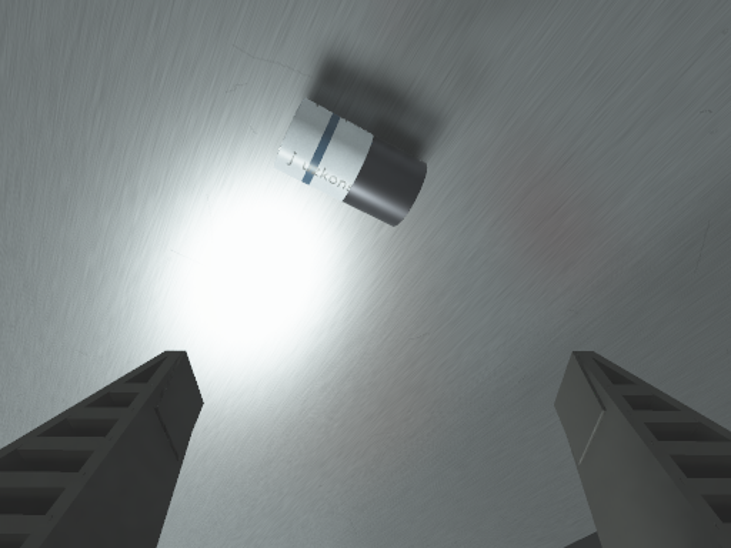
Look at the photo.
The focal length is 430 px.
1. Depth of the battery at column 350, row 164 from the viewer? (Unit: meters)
0.181 metres
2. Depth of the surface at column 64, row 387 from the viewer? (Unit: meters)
0.328 metres
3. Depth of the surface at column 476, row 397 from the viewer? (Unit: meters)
0.307 metres
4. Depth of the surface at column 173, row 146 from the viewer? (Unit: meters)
0.215 metres
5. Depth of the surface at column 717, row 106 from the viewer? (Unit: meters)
0.189 metres
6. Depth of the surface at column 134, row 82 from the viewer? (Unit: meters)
0.198 metres
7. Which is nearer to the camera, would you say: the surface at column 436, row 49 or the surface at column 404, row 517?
The surface at column 436, row 49
